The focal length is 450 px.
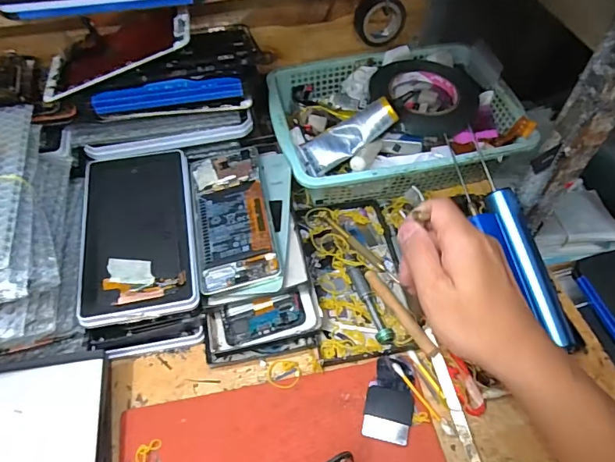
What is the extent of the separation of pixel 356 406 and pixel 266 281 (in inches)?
5.05

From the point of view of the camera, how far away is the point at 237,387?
1.271ft

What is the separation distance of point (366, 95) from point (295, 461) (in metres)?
0.389

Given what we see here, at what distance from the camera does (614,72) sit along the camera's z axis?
0.984 feet

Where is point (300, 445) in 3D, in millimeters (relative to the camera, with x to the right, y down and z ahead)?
(-5, 170, 355)

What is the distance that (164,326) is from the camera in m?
0.402

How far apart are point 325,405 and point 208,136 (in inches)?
11.37

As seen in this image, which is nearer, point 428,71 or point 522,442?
point 522,442

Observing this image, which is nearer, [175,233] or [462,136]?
[175,233]

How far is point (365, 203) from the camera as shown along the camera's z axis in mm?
490

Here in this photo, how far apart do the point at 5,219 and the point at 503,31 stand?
30.72 inches

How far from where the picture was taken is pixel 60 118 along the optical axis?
0.405 meters

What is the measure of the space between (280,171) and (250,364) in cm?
19.4

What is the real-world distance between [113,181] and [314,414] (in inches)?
11.50

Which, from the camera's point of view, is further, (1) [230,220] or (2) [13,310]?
(1) [230,220]

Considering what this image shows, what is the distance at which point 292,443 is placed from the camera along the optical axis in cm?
35.6

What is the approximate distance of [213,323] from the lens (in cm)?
39.7

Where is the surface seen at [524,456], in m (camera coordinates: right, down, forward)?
(0.172, 0.179, 0.354)

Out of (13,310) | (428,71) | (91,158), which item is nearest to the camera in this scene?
(13,310)

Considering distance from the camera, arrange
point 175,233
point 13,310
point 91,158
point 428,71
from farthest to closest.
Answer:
point 428,71, point 91,158, point 175,233, point 13,310

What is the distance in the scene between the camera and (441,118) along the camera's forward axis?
0.510 m

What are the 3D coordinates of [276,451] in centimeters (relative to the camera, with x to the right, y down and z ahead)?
(-2.4, 17.4, 35.2)

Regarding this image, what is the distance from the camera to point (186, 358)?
0.404m
